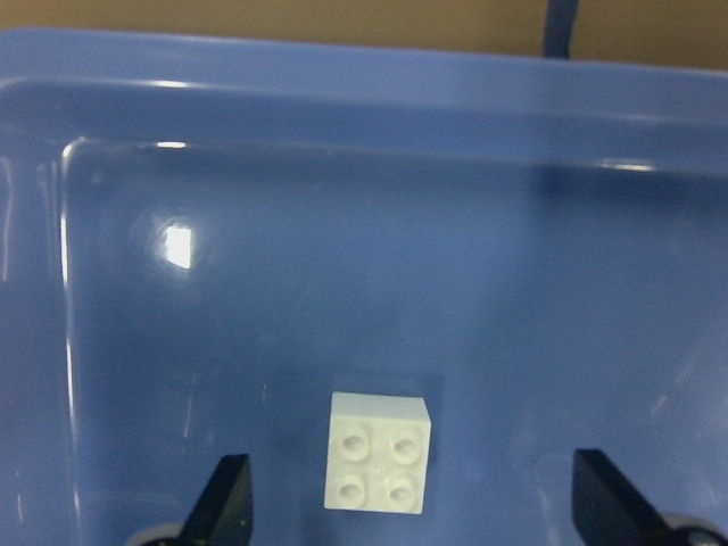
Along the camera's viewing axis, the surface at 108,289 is 18.6 cm out.
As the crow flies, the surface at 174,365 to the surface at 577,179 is 15.8 cm.
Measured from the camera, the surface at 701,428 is 20.5 cm away.
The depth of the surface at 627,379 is 19.9 cm.
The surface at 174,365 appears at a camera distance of 19.2 cm.
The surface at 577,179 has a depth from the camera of 18.4 cm.
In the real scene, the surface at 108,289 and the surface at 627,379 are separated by 19.3 cm, point to point.
